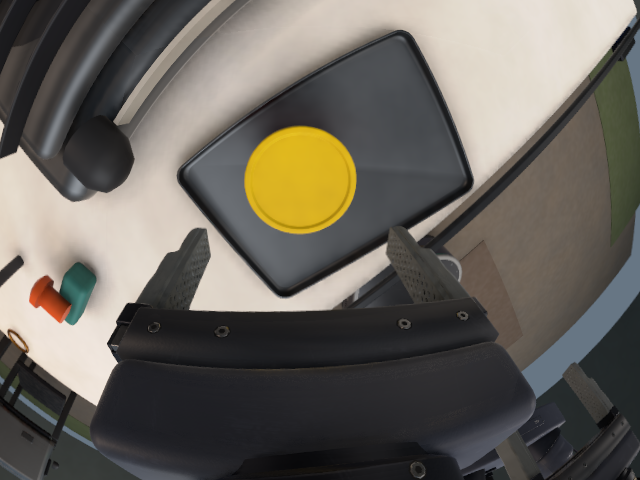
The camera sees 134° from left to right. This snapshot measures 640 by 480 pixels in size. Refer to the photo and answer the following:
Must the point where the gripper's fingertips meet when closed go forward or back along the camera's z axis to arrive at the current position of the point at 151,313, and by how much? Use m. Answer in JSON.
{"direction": "back", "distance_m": 0.094}

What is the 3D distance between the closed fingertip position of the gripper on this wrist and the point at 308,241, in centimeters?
14.8

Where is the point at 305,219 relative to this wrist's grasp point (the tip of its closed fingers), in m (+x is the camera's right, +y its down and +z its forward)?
(0.000, -0.019, 0.076)

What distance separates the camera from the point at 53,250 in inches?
10.84

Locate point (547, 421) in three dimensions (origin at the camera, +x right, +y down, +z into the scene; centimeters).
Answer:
(56.5, 45.1, 39.8)

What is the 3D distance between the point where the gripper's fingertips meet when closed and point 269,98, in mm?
148

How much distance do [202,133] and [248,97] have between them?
5.9 cm

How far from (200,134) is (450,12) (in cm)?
30.4

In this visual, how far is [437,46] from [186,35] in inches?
9.60

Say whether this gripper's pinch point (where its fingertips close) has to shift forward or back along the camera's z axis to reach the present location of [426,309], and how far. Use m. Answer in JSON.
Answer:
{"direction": "back", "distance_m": 0.085}

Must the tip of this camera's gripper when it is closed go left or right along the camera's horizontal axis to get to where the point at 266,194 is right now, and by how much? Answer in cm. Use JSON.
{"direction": "left", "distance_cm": 3.3}

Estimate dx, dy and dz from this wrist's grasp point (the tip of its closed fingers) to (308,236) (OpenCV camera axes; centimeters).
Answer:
(-0.1, -0.5, 14.5)

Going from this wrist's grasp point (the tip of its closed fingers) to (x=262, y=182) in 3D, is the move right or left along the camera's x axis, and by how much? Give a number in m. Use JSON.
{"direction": "left", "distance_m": 0.035}

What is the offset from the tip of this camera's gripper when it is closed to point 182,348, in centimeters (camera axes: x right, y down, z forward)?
(-2.3, 2.7, -10.4)

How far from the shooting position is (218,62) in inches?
8.40

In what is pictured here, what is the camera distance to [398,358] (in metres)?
0.064

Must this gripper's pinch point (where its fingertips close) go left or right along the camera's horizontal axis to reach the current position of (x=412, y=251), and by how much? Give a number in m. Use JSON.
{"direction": "right", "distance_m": 0.061}

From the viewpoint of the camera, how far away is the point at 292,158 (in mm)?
213

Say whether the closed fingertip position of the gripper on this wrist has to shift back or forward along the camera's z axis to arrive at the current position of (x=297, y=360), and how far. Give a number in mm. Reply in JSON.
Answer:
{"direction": "back", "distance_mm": 103}

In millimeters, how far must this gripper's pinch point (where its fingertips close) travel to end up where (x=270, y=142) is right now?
91
